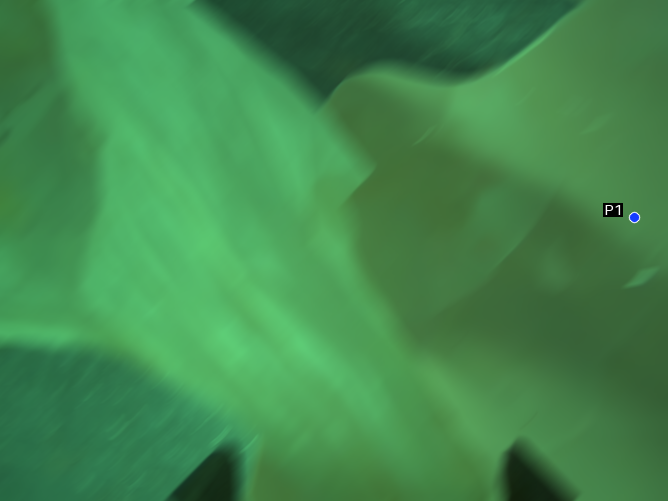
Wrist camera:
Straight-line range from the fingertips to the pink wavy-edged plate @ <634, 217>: 14.2 centimeters.
